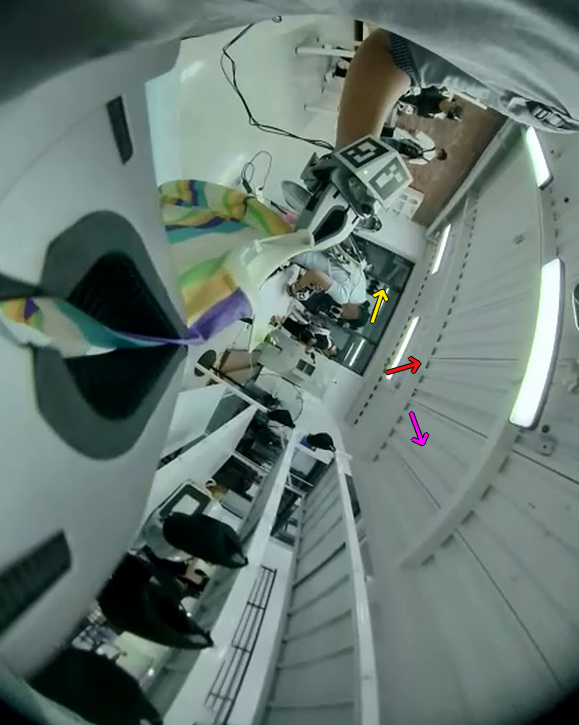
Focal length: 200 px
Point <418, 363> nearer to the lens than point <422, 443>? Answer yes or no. No
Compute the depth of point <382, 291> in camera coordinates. About 4.73 meters
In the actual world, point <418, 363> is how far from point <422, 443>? About 1.28 meters
